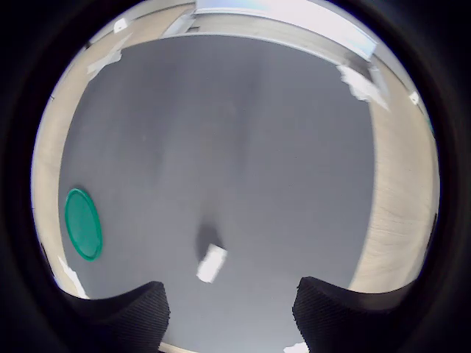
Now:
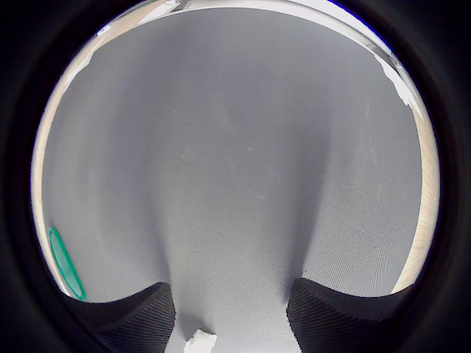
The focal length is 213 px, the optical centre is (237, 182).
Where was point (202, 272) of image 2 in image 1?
[219, 190]
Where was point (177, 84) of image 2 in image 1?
[208, 91]
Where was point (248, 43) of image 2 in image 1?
[247, 69]
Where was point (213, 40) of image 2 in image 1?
[227, 65]
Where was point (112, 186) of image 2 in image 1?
[165, 143]
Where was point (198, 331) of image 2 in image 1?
[210, 245]
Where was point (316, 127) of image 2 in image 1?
[281, 116]
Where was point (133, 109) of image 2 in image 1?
[180, 101]
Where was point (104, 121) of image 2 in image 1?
[156, 106]
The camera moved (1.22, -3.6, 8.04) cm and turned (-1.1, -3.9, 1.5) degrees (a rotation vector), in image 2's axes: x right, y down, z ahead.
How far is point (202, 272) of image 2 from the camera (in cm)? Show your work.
In image 1: (219, 190)
Lens distortion: too large to triangulate
Depth: about 8.2 cm
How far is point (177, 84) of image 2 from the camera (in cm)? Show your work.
In image 1: (208, 91)
Lens distortion: too large to triangulate
Depth: about 8.5 cm
